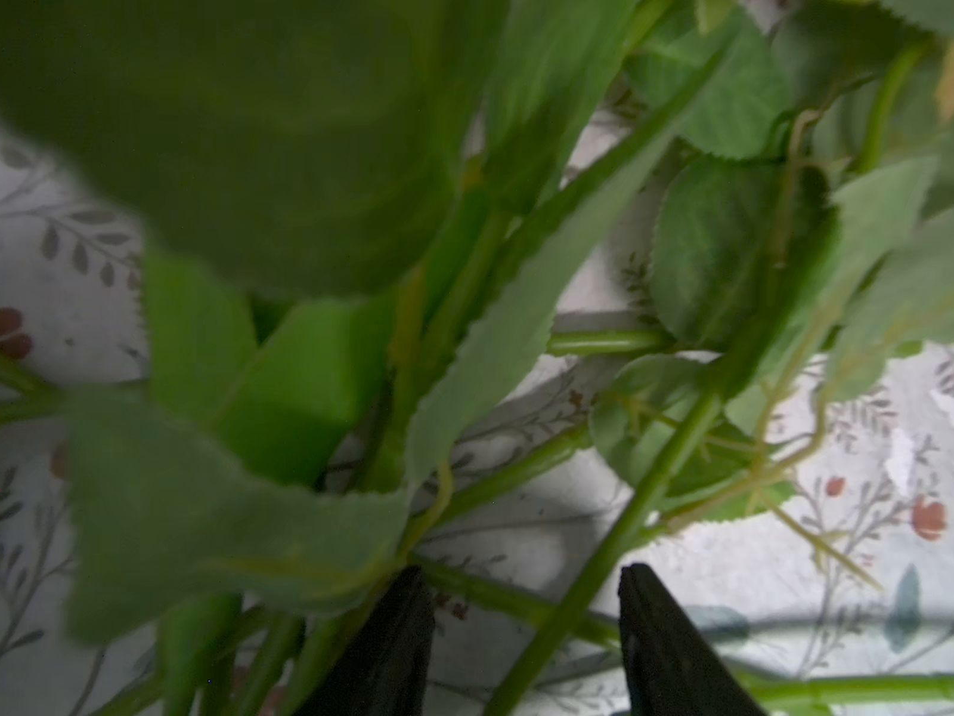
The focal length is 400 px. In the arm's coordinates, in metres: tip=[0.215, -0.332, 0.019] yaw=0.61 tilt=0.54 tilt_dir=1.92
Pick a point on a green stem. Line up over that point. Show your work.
Green stem: pixel (913, 53)
Spot straight below the gripper: (516, 570)
Gap right in the image ≈ 0.071 m
Gap up in the image ≈ 0.104 m
Image right, in the arm's axes = (cos(yaw), sin(yaw)) = (cos(0.61), sin(0.61)) = (0.820, 0.573)
Image up, in the arm's axes = (-sin(yaw), cos(yaw)) = (-0.573, 0.820)
Move = gap right × image right + gap up × image up = 0.071 × (0.820, 0.573) + 0.104 × (-0.573, 0.820) = (-0.001, 0.126) m
Target = tip + move = (0.215, -0.332) + (-0.001, 0.126) = (0.214, -0.206) m
Distance to move = √((-0.001)² + 0.126²) = 0.126 m
Lined up to begin with (within 0.02 m)? 0.126 ≥ 0.02, so no
